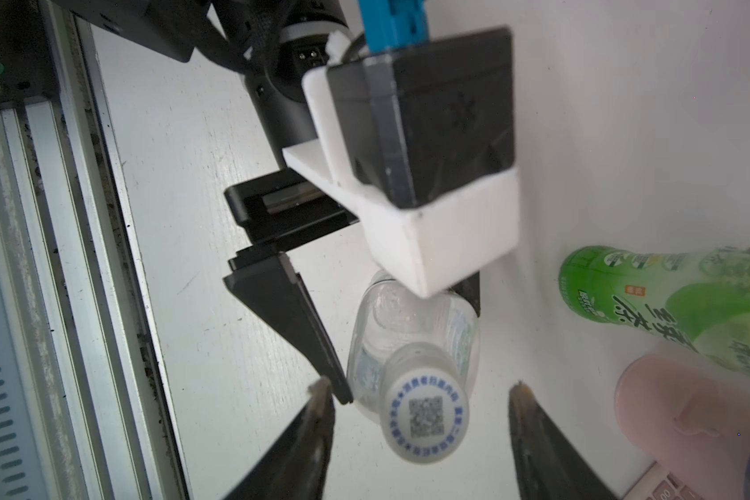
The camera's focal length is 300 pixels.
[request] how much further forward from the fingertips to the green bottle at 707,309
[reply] 6.7 cm
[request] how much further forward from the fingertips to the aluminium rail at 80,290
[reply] 15.5 cm
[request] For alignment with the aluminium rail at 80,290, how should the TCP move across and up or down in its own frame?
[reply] left 30.8 cm, down 7.7 cm
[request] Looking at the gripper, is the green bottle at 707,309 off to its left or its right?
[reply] right
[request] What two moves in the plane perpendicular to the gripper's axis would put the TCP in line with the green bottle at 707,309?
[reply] right 15.8 cm, down 2.0 cm
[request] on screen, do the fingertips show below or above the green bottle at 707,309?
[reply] below
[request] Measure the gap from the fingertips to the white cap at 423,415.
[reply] 0.4 cm
